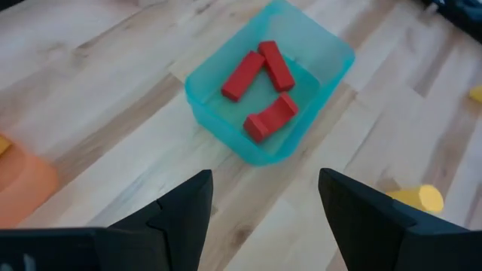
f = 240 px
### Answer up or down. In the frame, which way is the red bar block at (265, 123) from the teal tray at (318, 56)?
Down.

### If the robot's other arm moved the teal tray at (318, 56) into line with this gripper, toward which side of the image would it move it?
Left.

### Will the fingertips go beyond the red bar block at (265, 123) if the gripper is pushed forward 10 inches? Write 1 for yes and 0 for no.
1

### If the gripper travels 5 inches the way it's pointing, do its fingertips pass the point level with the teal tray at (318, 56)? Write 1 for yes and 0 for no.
0

